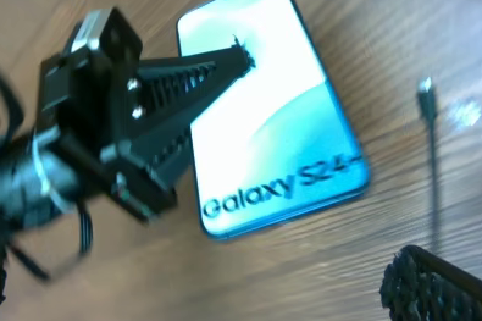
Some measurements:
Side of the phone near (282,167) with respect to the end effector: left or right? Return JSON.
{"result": "right"}
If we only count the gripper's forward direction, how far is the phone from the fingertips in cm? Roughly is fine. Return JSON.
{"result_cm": 8}
